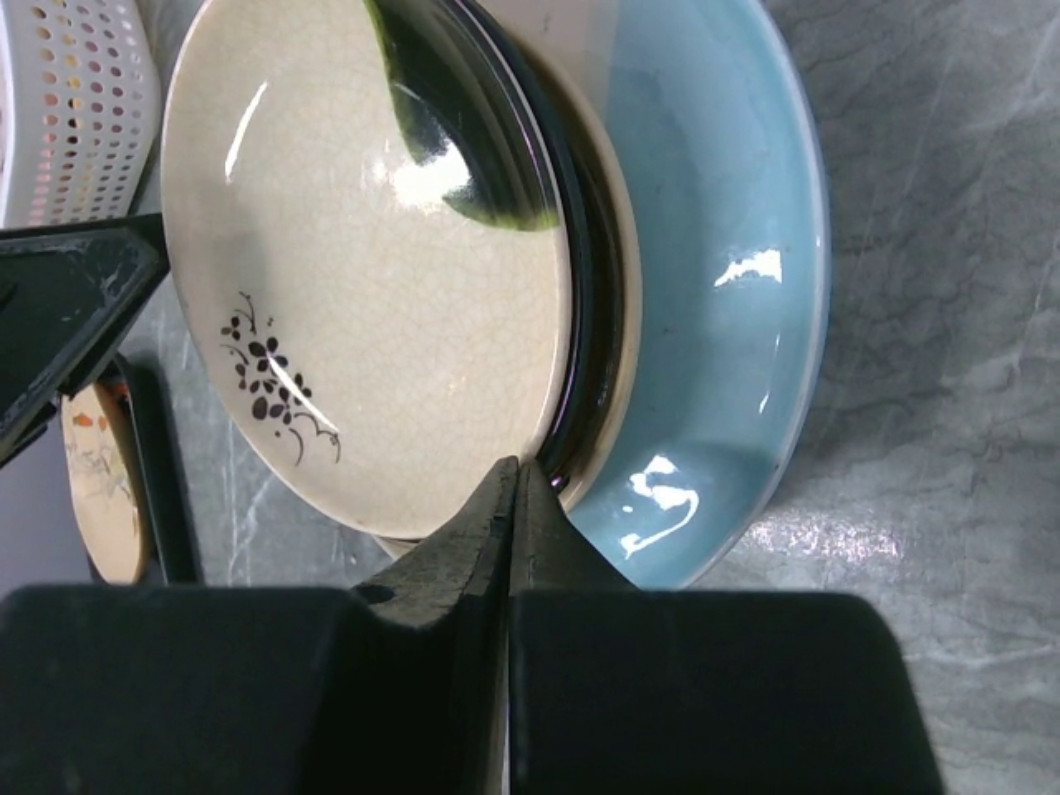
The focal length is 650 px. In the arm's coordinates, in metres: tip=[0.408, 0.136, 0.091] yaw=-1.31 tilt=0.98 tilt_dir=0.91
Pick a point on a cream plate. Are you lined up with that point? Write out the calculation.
Cream plate: at (381, 322)
Going straight down, the gripper lands at: (604, 450)
Error right in the picture: about -0.057 m
Error up in the picture: about 0.033 m
Picture right, in the arm's axes = (cos(yaw), sin(yaw)) = (cos(-1.31), sin(-1.31)) = (0.258, -0.966)
Picture up, in the arm's axes = (-sin(yaw), cos(yaw)) = (0.966, 0.258)
Move = error right * picture right + error up * picture up = -0.057 * (0.258, -0.966) + 0.033 * (0.966, 0.258) = (0.017, 0.064) m
Target = tip + move = (0.408, 0.136) + (0.017, 0.064) = (0.425, 0.200) m
Length of the move = sqrt(0.017^2 + 0.064^2) = 0.066 m
Lined up (within 0.02 m)? 0.066 >= 0.02, so no
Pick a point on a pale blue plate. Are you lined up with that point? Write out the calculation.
Pale blue plate: at (708, 111)
Going straight down, the gripper lands at: (604, 450)
Error right in the picture: about 0.029 m
Error up in the picture: about 0.080 m
Picture right, in the arm's axes = (cos(yaw), sin(yaw)) = (cos(-1.31), sin(-1.31)) = (0.258, -0.966)
Picture up, in the arm's axes = (-sin(yaw), cos(yaw)) = (0.966, 0.258)
Move = error right * picture right + error up * picture up = 0.029 * (0.258, -0.966) + 0.080 * (0.966, 0.258) = (0.085, -0.007) m
Target = tip + move = (0.408, 0.136) + (0.085, -0.007) = (0.493, 0.129) m
Length of the move = sqrt(0.085^2 + (-0.007)^2) = 0.085 m
Lined up (within 0.02 m)? 0.085 >= 0.02, so no
